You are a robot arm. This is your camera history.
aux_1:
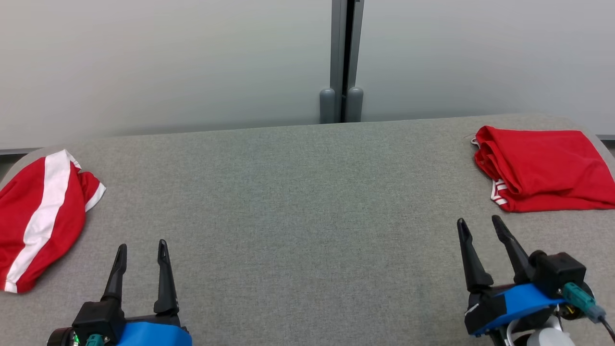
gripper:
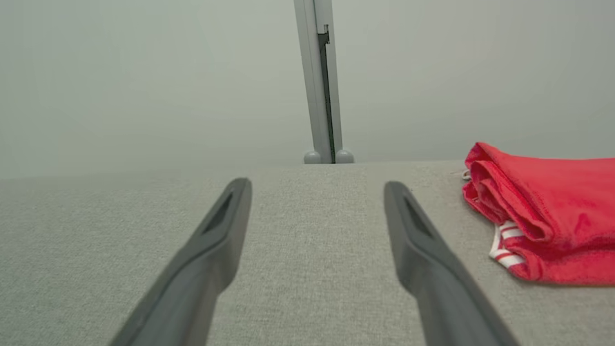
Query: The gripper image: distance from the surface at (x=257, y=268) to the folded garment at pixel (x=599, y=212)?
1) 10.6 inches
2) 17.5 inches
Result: 1)
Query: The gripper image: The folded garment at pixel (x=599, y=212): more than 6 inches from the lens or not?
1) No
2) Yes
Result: 2)
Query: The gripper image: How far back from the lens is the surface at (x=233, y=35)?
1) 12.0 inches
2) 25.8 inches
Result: 2)
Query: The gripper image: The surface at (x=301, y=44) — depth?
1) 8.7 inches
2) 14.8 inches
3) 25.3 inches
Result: 3)
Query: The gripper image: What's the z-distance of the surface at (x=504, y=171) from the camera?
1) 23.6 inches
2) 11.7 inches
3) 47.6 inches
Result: 2)
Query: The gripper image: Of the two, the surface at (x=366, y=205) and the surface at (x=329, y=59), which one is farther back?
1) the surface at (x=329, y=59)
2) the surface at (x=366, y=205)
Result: 1)
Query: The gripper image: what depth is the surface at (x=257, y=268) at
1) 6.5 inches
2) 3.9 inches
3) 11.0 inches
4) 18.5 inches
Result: 3)
